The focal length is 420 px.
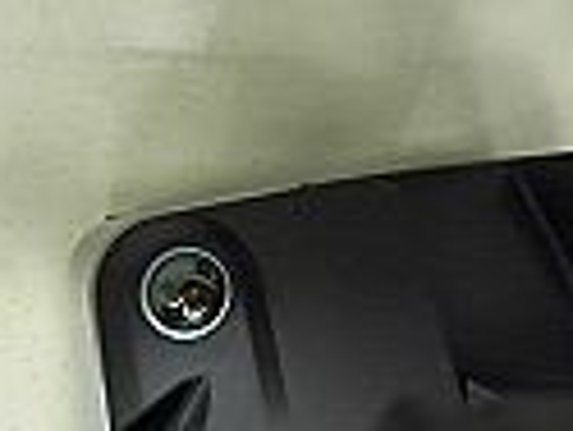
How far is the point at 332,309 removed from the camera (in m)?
0.268

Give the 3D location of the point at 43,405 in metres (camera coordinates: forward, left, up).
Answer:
(0.447, 0.267, -0.210)

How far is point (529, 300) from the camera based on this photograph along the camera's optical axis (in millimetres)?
374

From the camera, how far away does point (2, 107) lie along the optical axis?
0.484 meters

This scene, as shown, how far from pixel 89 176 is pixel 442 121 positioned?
1.888 feet

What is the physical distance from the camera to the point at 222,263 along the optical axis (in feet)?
0.799

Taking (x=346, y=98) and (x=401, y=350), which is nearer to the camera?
(x=401, y=350)

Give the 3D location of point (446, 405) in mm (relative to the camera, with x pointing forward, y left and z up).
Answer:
(274, -104, -124)

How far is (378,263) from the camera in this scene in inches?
11.28

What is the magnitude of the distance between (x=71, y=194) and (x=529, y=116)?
0.814m

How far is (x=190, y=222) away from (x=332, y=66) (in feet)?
1.650

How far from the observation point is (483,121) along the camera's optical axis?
77.2 centimetres

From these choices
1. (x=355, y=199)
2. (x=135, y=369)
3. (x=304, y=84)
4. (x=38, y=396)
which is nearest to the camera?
(x=135, y=369)

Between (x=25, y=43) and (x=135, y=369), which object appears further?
(x=25, y=43)

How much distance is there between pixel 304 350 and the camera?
0.832 feet

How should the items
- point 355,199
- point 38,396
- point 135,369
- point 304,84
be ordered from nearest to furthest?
point 135,369, point 355,199, point 38,396, point 304,84

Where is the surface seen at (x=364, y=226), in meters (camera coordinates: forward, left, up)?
(0.292, -0.054, -0.008)

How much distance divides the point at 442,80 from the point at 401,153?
0.578ft

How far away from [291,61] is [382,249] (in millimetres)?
441

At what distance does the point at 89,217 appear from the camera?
0.495 metres

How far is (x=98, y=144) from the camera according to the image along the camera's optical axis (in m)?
0.514

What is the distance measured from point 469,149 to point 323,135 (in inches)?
11.35

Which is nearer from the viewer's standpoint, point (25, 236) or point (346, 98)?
point (25, 236)
